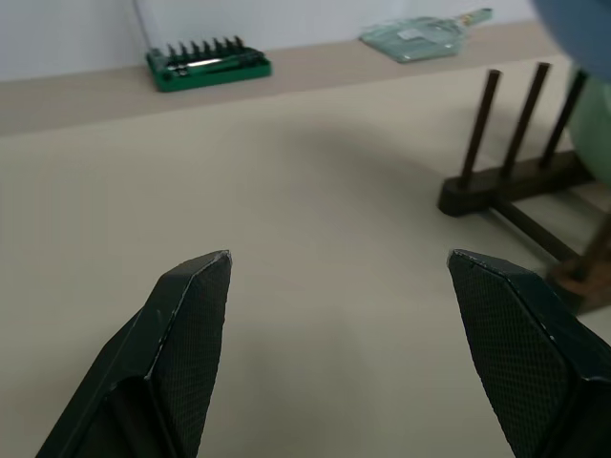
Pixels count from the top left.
<question>Estimate how far the spot at (223, 33) lies from the spot at (192, 286) in the physical scene.</question>
<answer>22.0 inches.</answer>
<question>Depth to the spot at (579, 95), please.</question>
<answer>9.5 inches.</answer>
<question>At what distance from the camera does the spot at (192, 286) appear?</question>
<answer>3.0 inches.</answer>
<question>The spot at (476, 233) is how far from the camera?</question>
<answer>9.5 inches.</answer>
<question>At what distance from the camera does the spot at (223, 33) appear?</question>
<answer>21.2 inches.</answer>
